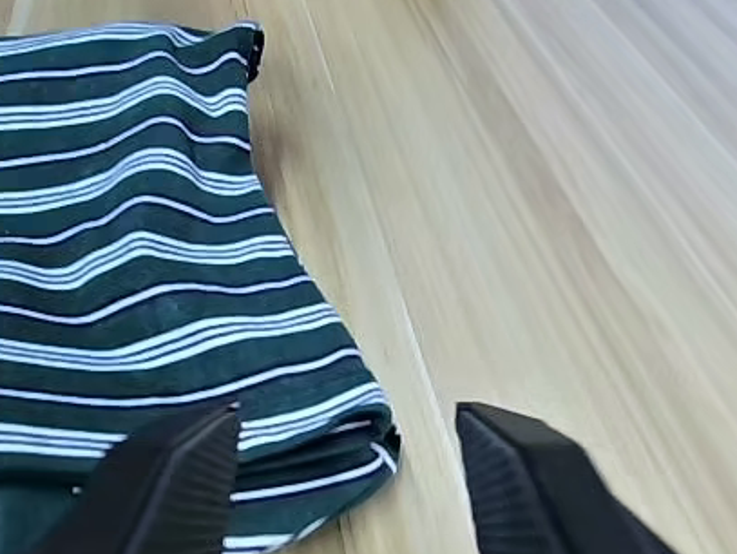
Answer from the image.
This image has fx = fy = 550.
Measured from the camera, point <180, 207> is 21.8 centimeters away.
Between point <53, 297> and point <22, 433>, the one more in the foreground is point <22, 433>.
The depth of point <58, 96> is 24.3 centimeters.
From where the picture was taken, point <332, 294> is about 23.2 centimeters away.
